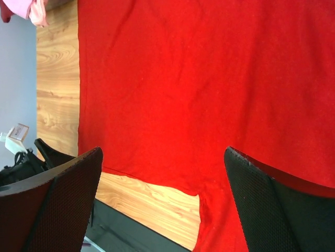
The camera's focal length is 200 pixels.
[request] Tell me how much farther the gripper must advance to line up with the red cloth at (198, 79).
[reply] 18.7 centimeters
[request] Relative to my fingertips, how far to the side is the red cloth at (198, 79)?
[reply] 5.5 centimeters to the right
